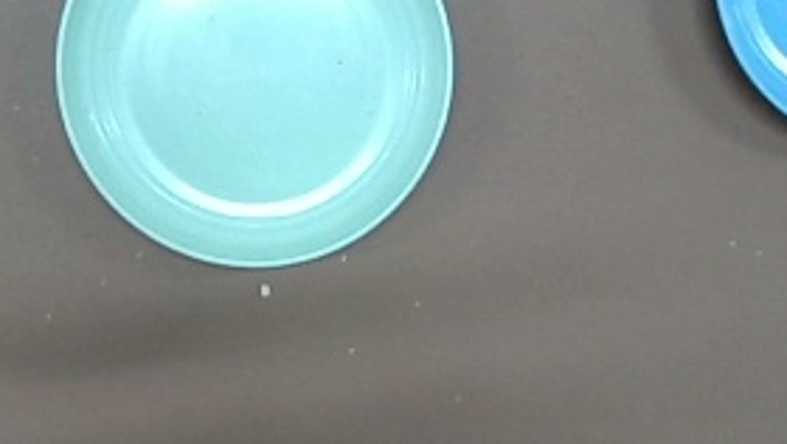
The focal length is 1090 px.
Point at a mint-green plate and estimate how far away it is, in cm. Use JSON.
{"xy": [254, 43], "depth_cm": 56.4}
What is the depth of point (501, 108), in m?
0.583
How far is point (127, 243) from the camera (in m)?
0.585
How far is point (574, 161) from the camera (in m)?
0.590
